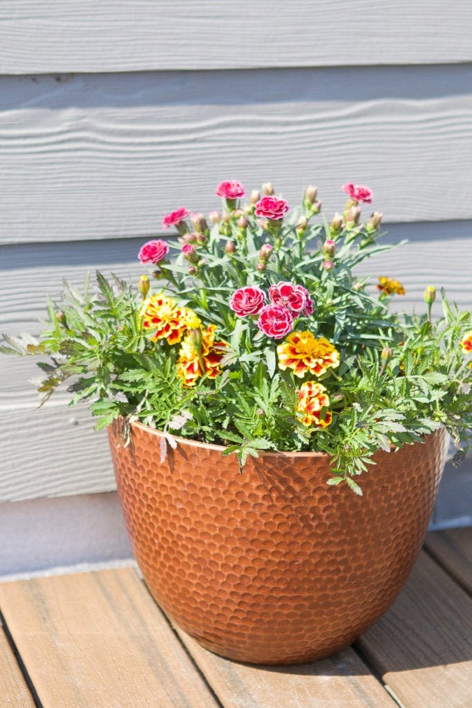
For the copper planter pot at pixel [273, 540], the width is 9.5 inches.
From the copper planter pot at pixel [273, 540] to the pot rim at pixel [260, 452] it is 3.0 inches.
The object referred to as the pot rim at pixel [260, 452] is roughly 9.9 inches long.
